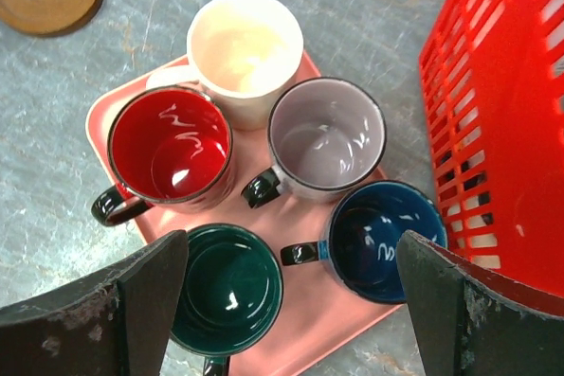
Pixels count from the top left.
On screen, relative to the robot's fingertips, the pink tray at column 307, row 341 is lower.
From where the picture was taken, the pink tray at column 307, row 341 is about 33 cm away.
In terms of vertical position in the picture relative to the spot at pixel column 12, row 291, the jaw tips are further up.
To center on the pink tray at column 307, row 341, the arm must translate right.
